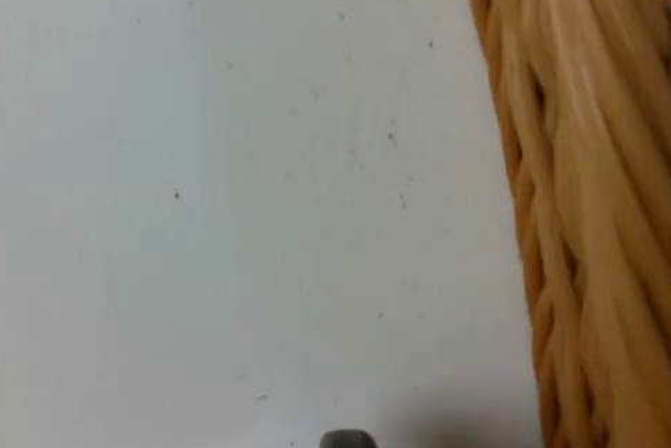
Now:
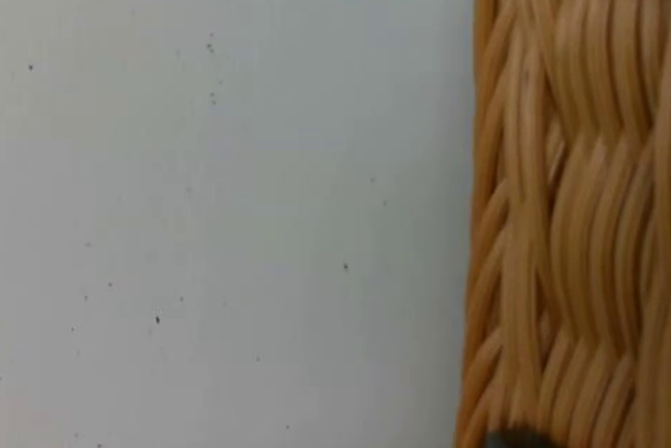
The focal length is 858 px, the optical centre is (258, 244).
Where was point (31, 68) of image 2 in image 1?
[179, 195]
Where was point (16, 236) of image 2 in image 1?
[176, 395]
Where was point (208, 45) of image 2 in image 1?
[391, 137]
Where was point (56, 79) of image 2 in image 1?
[210, 204]
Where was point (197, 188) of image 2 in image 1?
[391, 314]
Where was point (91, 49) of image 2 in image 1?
[249, 163]
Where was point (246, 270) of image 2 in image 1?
[464, 409]
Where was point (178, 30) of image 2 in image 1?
[353, 124]
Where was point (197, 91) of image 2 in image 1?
[382, 196]
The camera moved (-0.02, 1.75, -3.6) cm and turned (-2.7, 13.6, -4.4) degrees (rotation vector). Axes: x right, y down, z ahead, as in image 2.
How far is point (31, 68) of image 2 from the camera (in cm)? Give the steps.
In image 1: (179, 195)
Lens distortion: small
Without the rotation = (179, 195) rotated by (2.7, -13.6, 4.4) degrees = (-30, 136)
Shift in y = 136 - 68 = 68 px
Pixels from centre = 136 - 244 = -108 px
Depth = (focal length * move down - pixels from centre * move ahead) / shift = (858 * 1.75 - (-108) * (-3.6)) / 68 = (1501.5 - 388.8) / 68 = 1112.7 / 68 = 16.4 cm
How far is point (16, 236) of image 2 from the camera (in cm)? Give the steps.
In image 1: (176, 395)
Lens distortion: small
Without the rotation = (176, 395) rotated by (2.7, -13.6, 4.4) degrees = (-47, 345)
Shift in y = 345 - 236 = 109 px
Pixels from centre = 345 - 244 = 101 px
Depth = (focal length * move down - pixels from centre * move ahead) / shift = (858 * 1.75 - 101 * (-3.6)) / 109 = (1501.5 - (-363.6)) / 109 = 1865.1 / 109 = 17.1 cm
